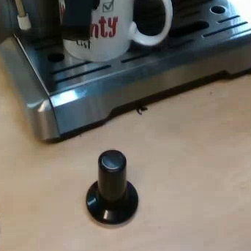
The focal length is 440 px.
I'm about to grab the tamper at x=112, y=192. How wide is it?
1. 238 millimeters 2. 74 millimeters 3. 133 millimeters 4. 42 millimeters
4
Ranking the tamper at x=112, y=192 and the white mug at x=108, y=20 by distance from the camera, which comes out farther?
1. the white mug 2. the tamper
1
